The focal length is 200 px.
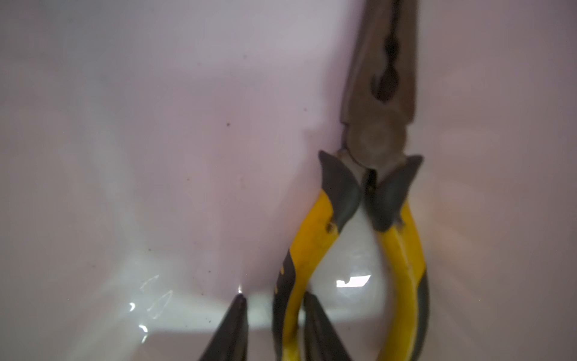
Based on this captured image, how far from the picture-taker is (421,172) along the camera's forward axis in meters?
0.07

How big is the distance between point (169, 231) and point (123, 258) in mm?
27

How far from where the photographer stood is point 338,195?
0.07 meters

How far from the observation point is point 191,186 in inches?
3.28

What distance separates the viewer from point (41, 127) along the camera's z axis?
7.2 centimetres

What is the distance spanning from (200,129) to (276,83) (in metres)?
0.03

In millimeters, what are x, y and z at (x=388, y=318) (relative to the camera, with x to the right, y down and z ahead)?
(49, 55, 91)

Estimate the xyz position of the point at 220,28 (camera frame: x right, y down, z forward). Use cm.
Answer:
(-2.0, -5.0, 6.7)

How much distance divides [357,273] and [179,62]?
0.10 meters

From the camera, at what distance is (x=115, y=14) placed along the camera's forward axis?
0.227 ft

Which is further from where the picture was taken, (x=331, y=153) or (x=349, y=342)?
(x=349, y=342)

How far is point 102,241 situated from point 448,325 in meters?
0.16

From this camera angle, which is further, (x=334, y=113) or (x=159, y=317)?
(x=159, y=317)

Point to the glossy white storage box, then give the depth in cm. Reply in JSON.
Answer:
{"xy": [124, 156], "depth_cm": 8.1}

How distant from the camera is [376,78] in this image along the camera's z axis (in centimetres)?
6.4

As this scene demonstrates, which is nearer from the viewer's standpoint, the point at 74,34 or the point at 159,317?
the point at 74,34

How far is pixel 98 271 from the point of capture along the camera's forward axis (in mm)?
89

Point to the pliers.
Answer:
(381, 140)

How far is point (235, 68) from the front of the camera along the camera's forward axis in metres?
0.07
